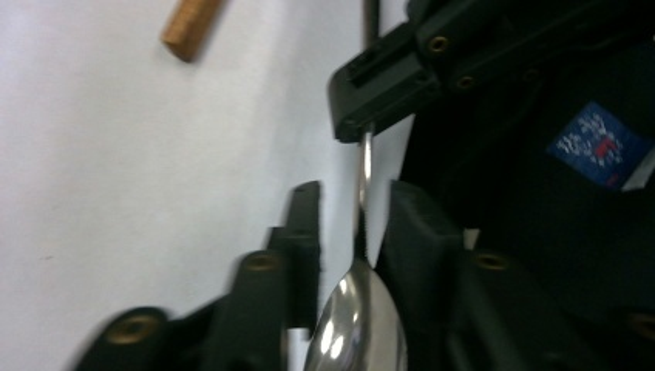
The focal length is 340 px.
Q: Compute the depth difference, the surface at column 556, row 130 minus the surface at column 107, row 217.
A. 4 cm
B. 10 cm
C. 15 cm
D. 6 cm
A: A
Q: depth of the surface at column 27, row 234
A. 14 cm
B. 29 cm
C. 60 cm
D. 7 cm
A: A
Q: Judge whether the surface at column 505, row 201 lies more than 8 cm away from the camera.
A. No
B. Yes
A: B
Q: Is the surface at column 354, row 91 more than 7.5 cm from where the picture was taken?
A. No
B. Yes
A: B
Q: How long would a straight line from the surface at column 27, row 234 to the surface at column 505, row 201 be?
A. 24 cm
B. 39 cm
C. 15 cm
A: A
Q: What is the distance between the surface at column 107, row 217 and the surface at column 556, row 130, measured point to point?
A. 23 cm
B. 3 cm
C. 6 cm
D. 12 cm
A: A
